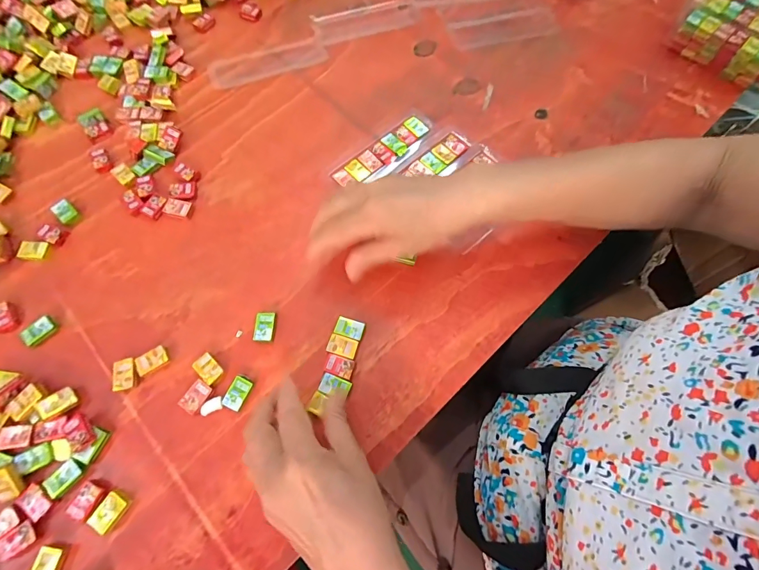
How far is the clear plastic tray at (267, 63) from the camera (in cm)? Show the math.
Edge pixels: (209, 78), (326, 48)
Real span ≈ 14.5 cm
Span in pixels = sqrt((326 - 209)^2 + (78 - 48)^2) = 121 px
Focal length ≈ 380 px
Depth = focal length * real span / span in pixels = 380 * 14.5 / 121 = 45.5 cm
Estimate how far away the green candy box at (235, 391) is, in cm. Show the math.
Edge pixels: (246, 377), (228, 409)
Real span ≈ 3.1 cm
Span in pixels = sqrt((246 - 228)^2 + (409 - 377)^2) = 37 px
Depth = focal length * real span / span in pixels = 380 * 3.1 / 37 = 31.8 cm
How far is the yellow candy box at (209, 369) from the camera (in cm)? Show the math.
Edge pixels: (195, 360), (215, 383)
Real span ≈ 2.6 cm
Span in pixels = sqrt((215 - 195)^2 + (383 - 360)^2) = 30 px
Depth = focal length * real span / span in pixels = 380 * 2.6 / 30 = 32.9 cm
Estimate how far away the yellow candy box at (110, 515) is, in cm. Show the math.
Edge pixels: (123, 495), (94, 530)
Real span ≈ 3.5 cm
Span in pixels = sqrt((123 - 94)^2 + (530 - 495)^2) = 45 px
Depth = focal length * real span / span in pixels = 380 * 3.5 / 45 = 29.6 cm
